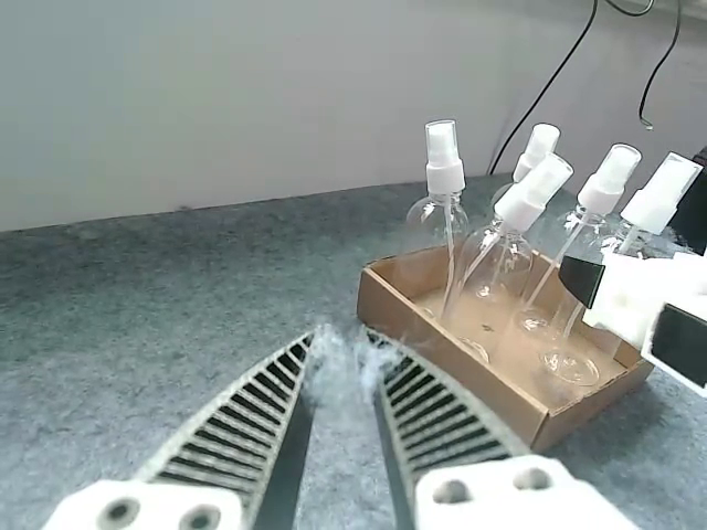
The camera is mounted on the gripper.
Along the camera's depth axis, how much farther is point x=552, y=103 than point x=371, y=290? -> 33.6cm more distance.
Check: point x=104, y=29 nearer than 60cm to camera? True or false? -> true
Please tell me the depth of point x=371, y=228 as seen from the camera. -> Depth: 61.2cm.
